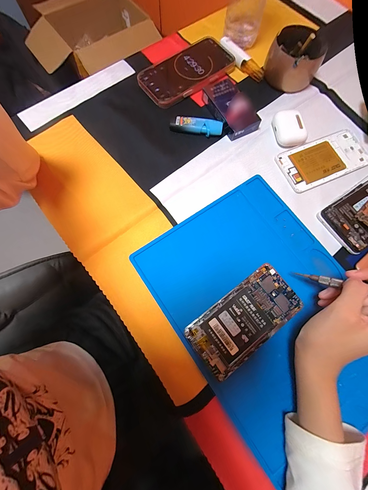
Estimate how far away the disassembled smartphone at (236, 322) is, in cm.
24.9
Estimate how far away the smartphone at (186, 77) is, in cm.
34.9
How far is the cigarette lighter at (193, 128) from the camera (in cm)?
32.1
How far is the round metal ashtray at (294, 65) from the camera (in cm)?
34.0
